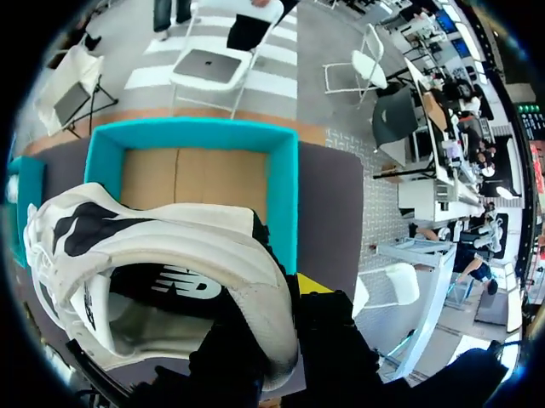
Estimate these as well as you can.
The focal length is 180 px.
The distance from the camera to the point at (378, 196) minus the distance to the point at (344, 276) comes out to 116.3 cm.
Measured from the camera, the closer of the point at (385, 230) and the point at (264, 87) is the point at (264, 87).
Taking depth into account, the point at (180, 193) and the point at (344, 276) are 51.8 cm apart.
